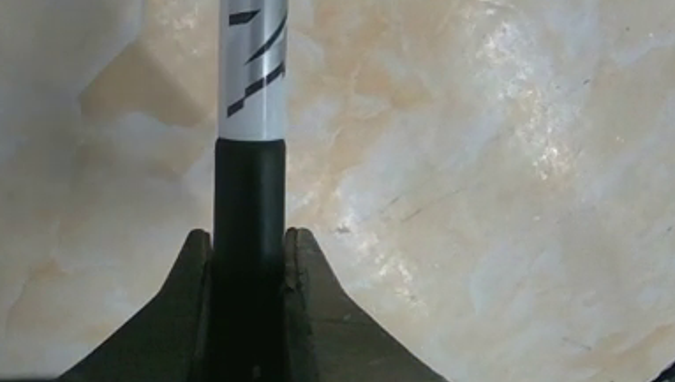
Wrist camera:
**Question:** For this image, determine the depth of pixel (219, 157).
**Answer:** 11.3 centimeters

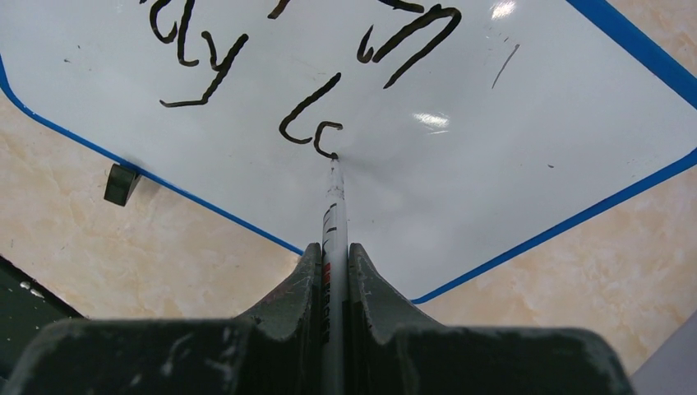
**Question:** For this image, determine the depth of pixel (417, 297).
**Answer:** 26.7 centimeters

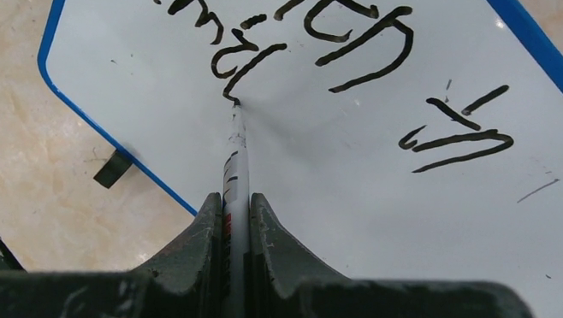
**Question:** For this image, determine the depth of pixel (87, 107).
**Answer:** 22.1 centimeters

